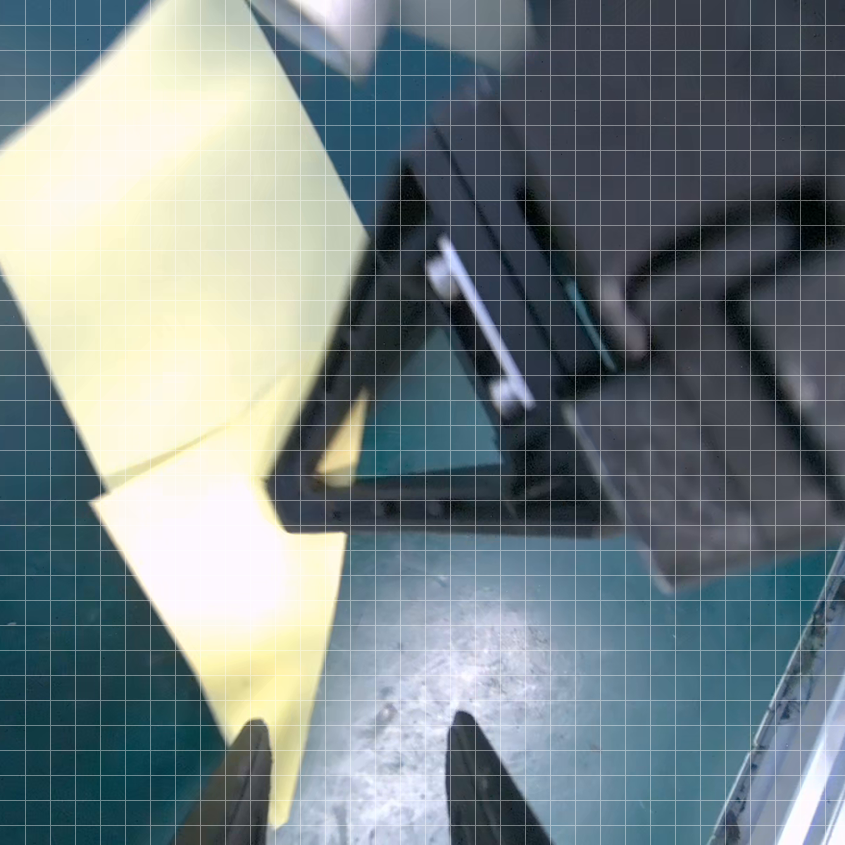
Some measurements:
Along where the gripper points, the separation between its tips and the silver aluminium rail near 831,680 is 6.5 centimeters.
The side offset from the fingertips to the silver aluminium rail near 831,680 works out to 19.1 centimeters to the right.
